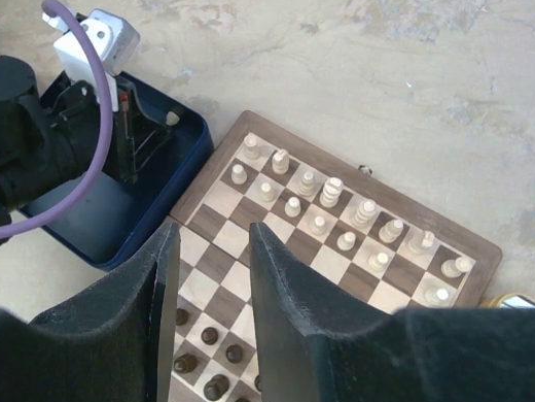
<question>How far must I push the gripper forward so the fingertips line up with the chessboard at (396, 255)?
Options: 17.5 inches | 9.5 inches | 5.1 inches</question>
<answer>5.1 inches</answer>
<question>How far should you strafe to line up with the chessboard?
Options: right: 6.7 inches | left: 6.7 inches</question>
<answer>right: 6.7 inches</answer>
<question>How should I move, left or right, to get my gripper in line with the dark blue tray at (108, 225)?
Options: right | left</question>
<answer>left</answer>
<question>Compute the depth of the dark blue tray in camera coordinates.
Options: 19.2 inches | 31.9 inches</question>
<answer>19.2 inches</answer>
